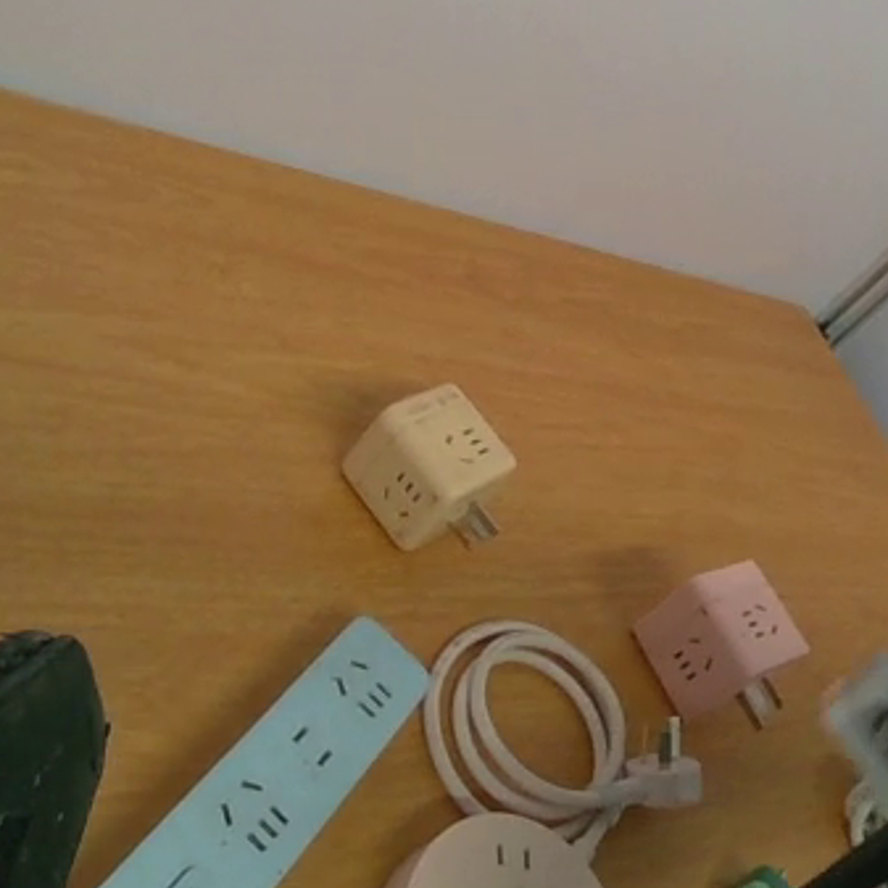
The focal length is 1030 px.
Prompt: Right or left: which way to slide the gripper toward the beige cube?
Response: Left.

